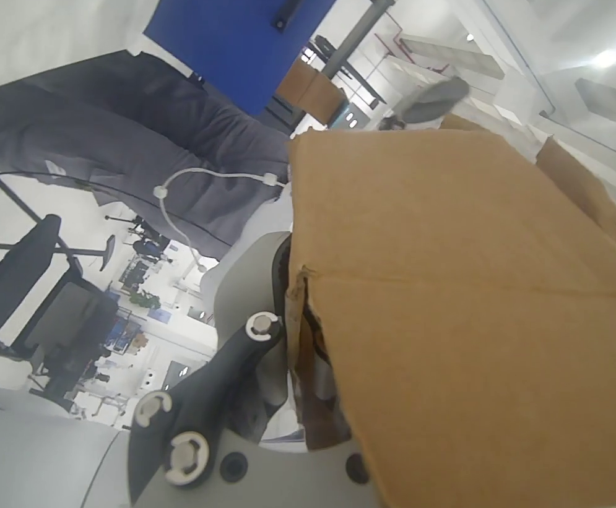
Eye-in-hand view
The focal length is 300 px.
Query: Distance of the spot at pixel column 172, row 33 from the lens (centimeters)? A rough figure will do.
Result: Maybe 42 cm.
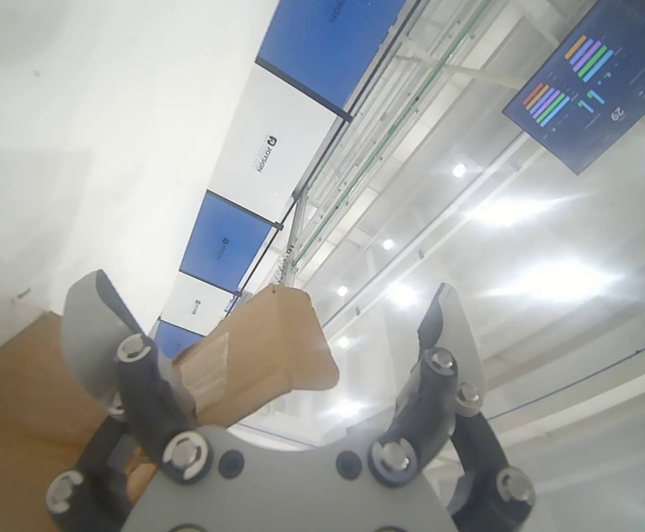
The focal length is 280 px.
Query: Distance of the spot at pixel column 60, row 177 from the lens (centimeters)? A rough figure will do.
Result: Maybe 11 cm.
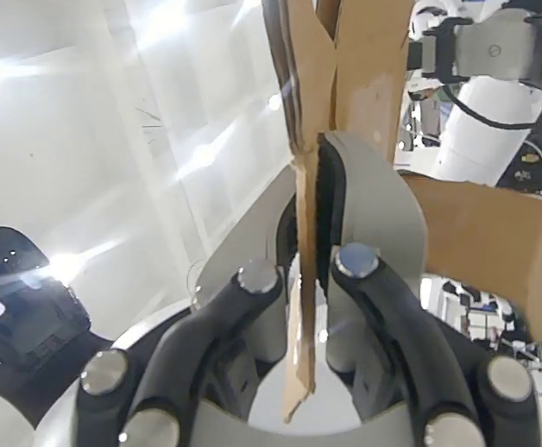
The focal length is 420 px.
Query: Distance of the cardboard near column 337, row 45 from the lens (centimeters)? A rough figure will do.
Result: Maybe 11 cm.
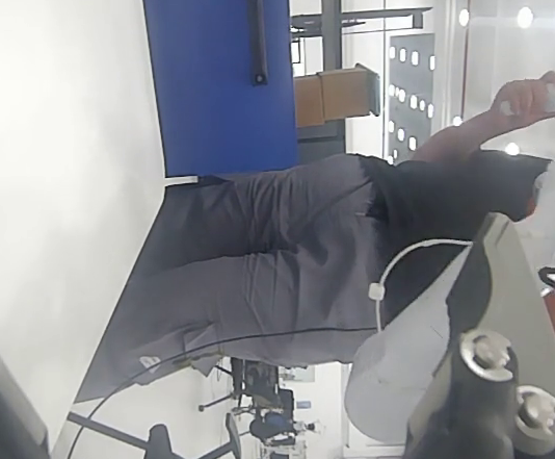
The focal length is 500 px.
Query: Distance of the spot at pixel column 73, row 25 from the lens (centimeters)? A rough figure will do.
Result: Maybe 35 cm.
